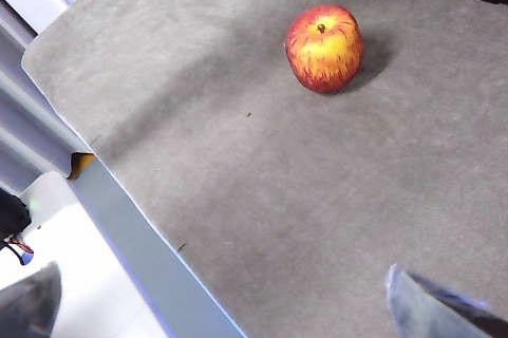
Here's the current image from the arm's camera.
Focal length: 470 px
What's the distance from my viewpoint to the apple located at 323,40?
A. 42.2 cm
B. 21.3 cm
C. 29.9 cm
A. 42.2 cm
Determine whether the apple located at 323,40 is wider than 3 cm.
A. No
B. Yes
B. Yes
